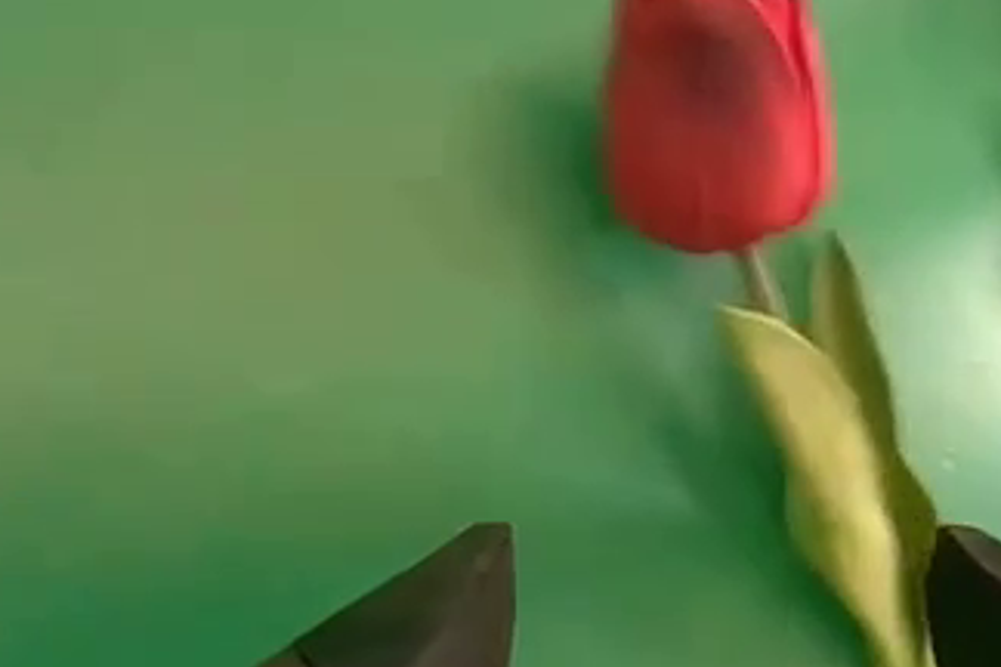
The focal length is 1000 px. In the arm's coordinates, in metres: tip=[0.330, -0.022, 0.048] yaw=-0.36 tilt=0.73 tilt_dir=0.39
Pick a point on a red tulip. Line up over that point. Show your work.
Red tulip: at (718, 121)
Going straight down, the gripper lands at: (471, 556)
Gap right in the image ≈ 0.027 m
Gap up in the image ≈ 0.066 m
Image right, in the arm's axes = (cos(yaw), sin(yaw)) = (cos(-0.36), sin(-0.36)) = (0.936, -0.352)
Image up, in the arm's axes = (-sin(yaw), cos(yaw)) = (0.352, 0.936)
Move = gap right × image right + gap up × image up = 0.027 × (0.936, -0.352) + 0.066 × (0.352, 0.936) = (0.049, 0.052) m
Target = tip + move = (0.330, -0.022) + (0.049, 0.052) = (0.379, 0.030) m
Length of the move = √(0.049² + 0.052²) = 0.071 m
Lined up already (within 0.02 m)? 0.071 ≥ 0.02, so no
